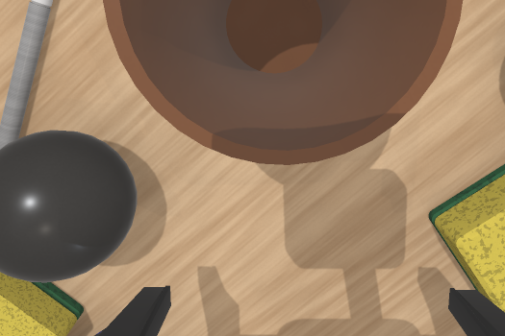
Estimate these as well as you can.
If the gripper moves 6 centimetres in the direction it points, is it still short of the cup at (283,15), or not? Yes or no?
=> no
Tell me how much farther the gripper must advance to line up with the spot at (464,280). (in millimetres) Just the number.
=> 56
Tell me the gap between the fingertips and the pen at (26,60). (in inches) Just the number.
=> 5.7
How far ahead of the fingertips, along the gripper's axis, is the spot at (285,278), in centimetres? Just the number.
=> 5.2
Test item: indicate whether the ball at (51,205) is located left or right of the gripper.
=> left
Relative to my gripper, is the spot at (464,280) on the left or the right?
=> right
